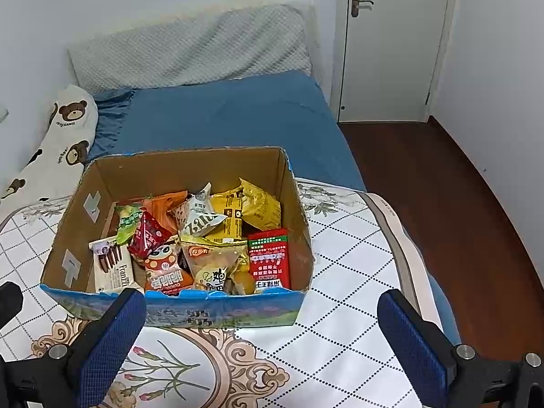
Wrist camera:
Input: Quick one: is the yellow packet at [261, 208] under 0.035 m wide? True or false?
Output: false
